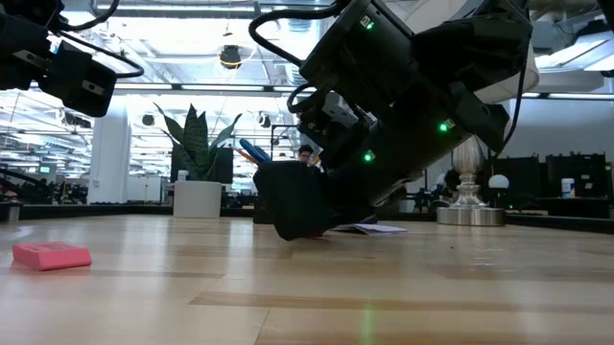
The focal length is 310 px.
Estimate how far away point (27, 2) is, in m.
0.315
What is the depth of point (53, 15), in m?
0.335
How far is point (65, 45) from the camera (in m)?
0.323
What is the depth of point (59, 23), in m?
0.349
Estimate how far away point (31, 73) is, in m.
0.318
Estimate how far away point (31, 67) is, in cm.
32.6
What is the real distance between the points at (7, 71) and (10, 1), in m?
0.067
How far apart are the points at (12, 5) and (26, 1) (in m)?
0.012
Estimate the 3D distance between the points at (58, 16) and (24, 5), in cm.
3.2
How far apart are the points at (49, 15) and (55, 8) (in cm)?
1.0
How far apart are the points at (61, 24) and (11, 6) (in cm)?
4.6
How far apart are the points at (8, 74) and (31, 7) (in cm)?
7.3
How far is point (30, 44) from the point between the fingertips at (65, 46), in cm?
2.3
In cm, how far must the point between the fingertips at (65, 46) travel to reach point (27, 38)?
2.5
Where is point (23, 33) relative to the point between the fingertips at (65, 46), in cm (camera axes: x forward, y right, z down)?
-1.7, -2.1, -0.4
